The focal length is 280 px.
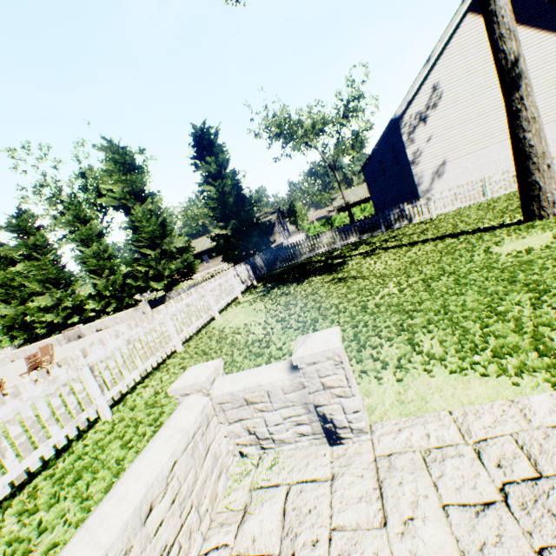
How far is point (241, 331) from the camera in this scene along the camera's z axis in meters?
7.49

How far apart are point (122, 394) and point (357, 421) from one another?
554 cm

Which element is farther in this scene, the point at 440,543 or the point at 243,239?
the point at 243,239

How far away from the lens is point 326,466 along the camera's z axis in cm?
245

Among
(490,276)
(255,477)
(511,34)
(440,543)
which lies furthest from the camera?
(511,34)

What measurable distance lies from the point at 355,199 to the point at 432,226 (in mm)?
34112

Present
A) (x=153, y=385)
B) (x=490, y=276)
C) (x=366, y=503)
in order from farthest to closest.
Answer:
(x=153, y=385) > (x=490, y=276) > (x=366, y=503)

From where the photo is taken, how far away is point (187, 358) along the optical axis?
275 inches

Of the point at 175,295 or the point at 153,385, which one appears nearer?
the point at 153,385

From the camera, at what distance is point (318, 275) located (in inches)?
431

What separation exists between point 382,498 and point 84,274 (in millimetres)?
27547

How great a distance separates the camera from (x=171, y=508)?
2.00 metres

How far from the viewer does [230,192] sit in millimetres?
21562

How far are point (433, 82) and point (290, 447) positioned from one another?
19323 millimetres

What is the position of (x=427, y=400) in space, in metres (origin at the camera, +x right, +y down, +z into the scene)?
(1.52, 1.24, 2.83)

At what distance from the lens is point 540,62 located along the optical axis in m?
14.1

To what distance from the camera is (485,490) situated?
1.83m

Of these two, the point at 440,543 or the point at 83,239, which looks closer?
the point at 440,543

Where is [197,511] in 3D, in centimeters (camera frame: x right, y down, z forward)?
(-64, 186, 222)

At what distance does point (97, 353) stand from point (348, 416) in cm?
509

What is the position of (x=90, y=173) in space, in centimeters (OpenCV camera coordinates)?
(-2163, -1210, 3212)

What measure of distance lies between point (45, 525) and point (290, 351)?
375cm

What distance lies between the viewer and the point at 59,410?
4551mm
